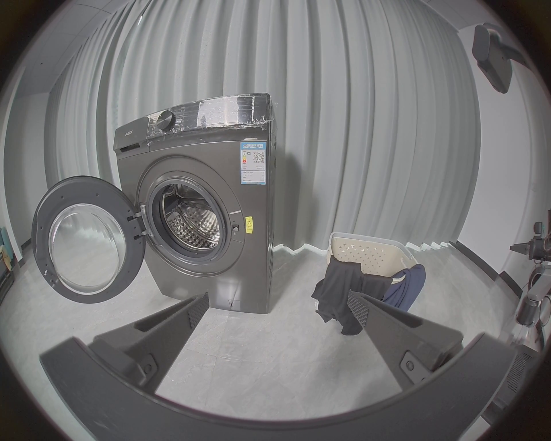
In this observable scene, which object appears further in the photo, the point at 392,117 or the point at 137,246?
the point at 392,117

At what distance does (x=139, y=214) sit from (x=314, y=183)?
1.005 meters

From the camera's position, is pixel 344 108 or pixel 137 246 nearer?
pixel 137 246

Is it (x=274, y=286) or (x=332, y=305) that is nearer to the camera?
(x=332, y=305)

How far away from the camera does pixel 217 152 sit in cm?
36.3

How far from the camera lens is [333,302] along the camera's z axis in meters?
0.473

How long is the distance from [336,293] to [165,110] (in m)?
0.797

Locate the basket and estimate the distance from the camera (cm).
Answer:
[373,256], 66.8 cm

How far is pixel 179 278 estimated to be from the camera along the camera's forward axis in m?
0.570

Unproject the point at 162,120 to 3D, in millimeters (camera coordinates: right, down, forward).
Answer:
(-319, -281, 312)

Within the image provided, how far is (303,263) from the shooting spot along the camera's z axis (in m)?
1.011

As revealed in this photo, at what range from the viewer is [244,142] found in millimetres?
350

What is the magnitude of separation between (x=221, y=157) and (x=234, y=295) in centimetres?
53.6

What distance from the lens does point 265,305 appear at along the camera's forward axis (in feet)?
1.956

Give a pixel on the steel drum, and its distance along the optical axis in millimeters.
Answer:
[191, 221], 769 millimeters

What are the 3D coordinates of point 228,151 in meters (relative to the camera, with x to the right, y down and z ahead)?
(-0.123, -0.178, 0.361)

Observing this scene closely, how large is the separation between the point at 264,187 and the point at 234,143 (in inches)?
5.44

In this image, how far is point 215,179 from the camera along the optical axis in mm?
399

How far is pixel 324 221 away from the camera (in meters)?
1.058
